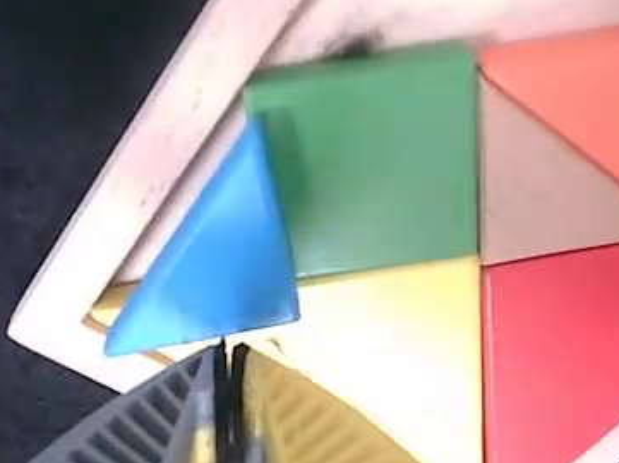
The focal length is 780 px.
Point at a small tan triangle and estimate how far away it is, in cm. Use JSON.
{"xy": [552, 191], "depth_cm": 13.3}
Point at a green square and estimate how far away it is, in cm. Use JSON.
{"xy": [379, 156], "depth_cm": 12.7}
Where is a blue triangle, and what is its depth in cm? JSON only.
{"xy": [216, 251], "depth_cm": 13.0}
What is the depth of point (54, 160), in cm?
12.9
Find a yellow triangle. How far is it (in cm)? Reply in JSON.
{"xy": [396, 360], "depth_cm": 15.0}
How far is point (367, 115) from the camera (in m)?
0.123
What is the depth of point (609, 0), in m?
0.119
